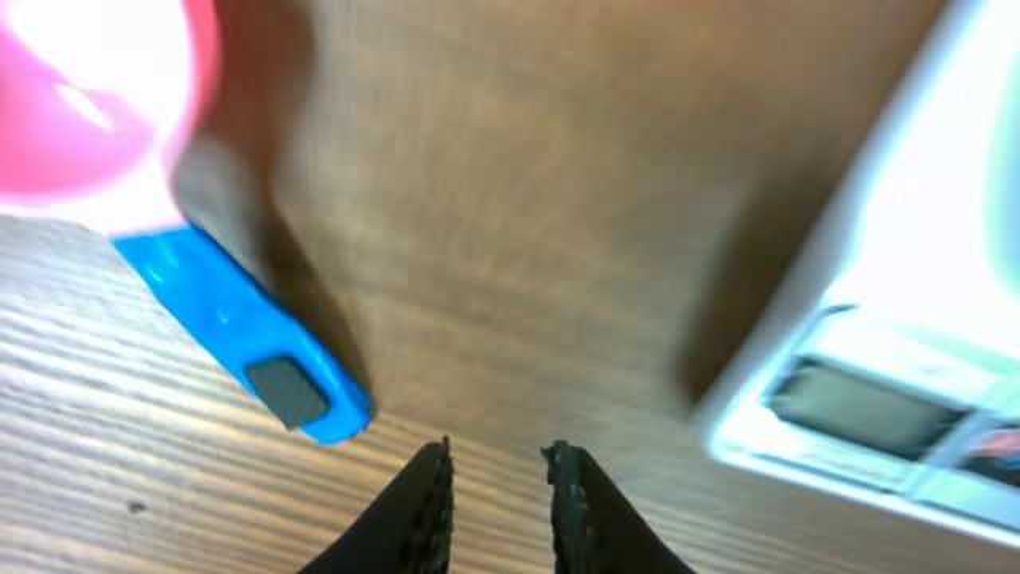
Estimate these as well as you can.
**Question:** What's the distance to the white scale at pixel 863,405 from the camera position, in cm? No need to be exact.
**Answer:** 15 centimetres or so.

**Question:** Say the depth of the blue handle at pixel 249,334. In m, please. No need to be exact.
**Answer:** Maybe 0.13 metres.

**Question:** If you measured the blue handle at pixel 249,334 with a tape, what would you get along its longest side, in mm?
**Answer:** Best guess, 77 millimetres.

